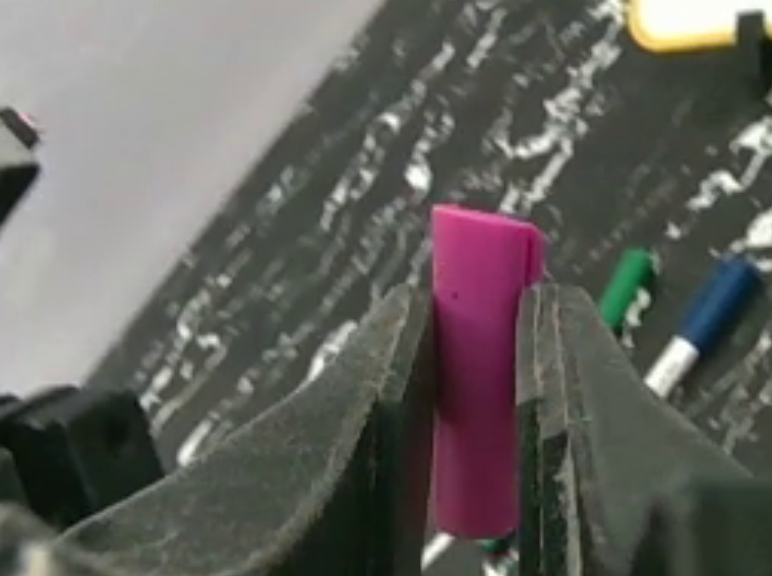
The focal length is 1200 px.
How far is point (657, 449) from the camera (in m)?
0.090
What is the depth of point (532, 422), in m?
0.097
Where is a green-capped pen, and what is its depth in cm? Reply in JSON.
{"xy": [627, 294], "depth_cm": 50.8}
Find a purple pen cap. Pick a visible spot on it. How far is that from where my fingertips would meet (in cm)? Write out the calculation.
Where the fingertips would meet: at (479, 308), depth: about 14.9 cm
Purple pen cap: at (474, 406), depth: about 14.5 cm
Ahead = object depth - fingertip depth = 14.5 - 14.9 = -0.4 cm
Right of the fingertips: about 0.0 cm
Down from the fingertips: about 1.1 cm
Distance = sqrt(ahead^2 + right^2 + down^2) = sqrt((-0.4)^2 + 0.0^2 + 1.1^2) = 1.2 cm
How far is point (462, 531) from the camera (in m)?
0.148
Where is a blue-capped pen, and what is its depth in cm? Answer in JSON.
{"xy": [703, 321], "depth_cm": 46.9}
